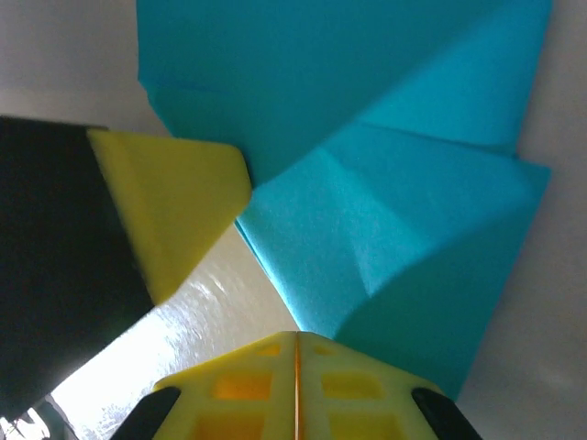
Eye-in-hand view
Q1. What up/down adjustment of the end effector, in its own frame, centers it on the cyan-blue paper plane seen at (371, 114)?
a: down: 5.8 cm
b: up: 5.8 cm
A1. b

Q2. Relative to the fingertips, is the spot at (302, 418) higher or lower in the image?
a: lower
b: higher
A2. a

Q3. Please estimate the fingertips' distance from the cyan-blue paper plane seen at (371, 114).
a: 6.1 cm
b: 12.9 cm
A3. a

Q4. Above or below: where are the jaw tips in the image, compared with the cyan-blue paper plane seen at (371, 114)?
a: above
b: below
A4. b

